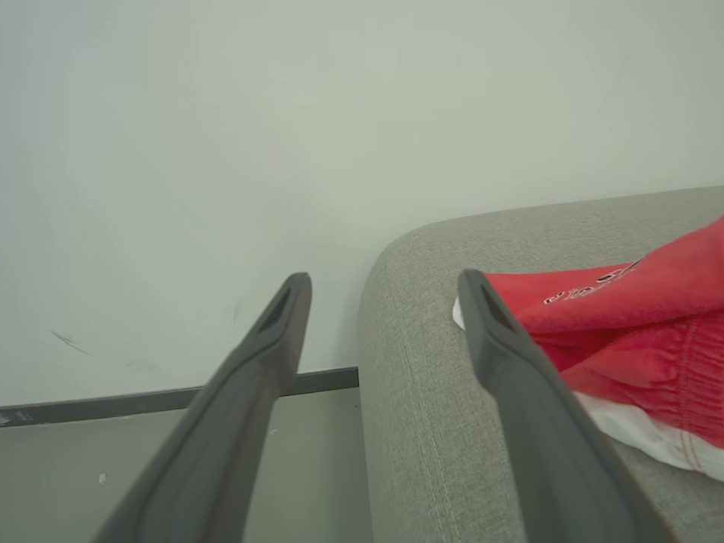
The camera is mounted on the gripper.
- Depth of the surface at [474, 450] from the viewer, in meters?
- About 0.184 m.
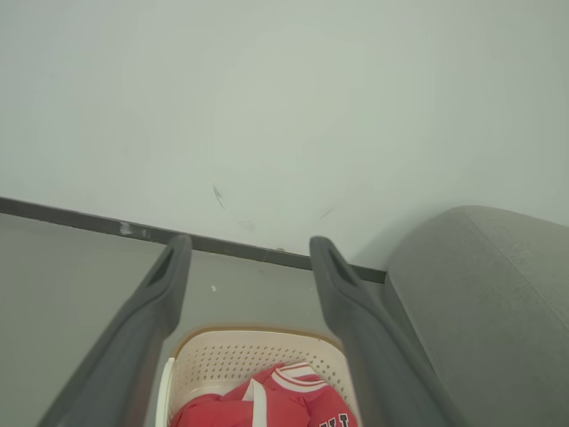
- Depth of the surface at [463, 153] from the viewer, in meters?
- About 0.636 m.
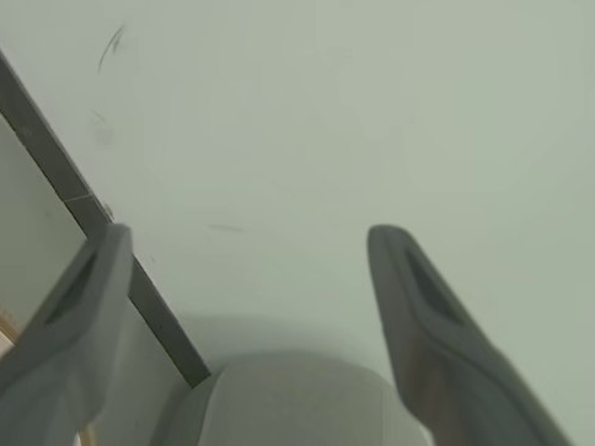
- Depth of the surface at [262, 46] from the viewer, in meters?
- About 0.575 m.
